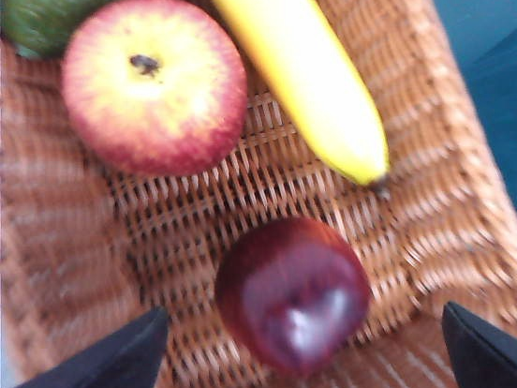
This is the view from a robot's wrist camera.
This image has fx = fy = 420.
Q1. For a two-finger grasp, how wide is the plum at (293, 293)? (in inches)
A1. 2.4 in

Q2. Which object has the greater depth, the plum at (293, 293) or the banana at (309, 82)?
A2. The banana.

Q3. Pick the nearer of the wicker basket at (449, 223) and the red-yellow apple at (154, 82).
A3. The red-yellow apple is the nearer one.

